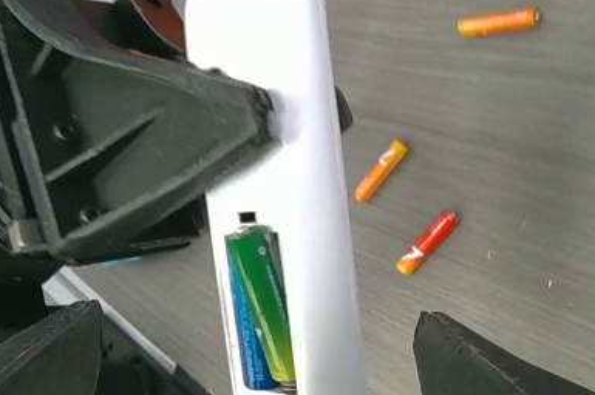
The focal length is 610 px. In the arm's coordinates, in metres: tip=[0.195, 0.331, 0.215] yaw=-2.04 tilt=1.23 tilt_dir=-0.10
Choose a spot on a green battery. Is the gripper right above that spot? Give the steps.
Green battery: pixel (251, 247)
Where the gripper would land: (295, 323)
Offset right in the image ≈ -0.005 m
Offset up in the image ≈ 0.020 m
Image right, in the arm's axes = (cos(yaw), sin(yaw)) = (cos(-2.04), sin(-2.04)) = (-0.452, -0.892)
Image up, in the arm's axes = (-sin(yaw), cos(yaw)) = (0.892, -0.452)
Move = offset right × image right + offset up × image up = -0.005 × (-0.452, -0.892) + 0.020 × (0.892, -0.452) = (0.020, -0.005) m
Goal = tip + move = (0.195, 0.331) + (0.020, -0.005) = (0.215, 0.326) m
Length of the move = √(0.020² + (-0.005)²) = 0.021 m
Lined up (within 0.02 m)? 0.021 ≥ 0.02, so no
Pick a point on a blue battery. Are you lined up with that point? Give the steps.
Blue battery: pixel (257, 375)
Where the gripper would land: (295, 323)
Offset right in the image ≈ -0.018 m
Offset up in the image ≈ -0.014 m
Image right, in the arm's axes = (cos(yaw), sin(yaw)) = (cos(-2.04), sin(-2.04)) = (-0.452, -0.892)
Image up, in the arm's axes = (-sin(yaw), cos(yaw)) = (0.892, -0.452)
Move = offset right × image right + offset up × image up = -0.018 × (-0.452, -0.892) + (-0.014) × (0.892, -0.452) = (-0.004, 0.022) m
Goal = tip + move = (0.195, 0.331) + (-0.004, 0.022) = (0.191, 0.353) m
Length of the move = √((-0.004)² + 0.022²) = 0.022 m
Lined up (within 0.02 m)? 0.022 ≥ 0.02, so no
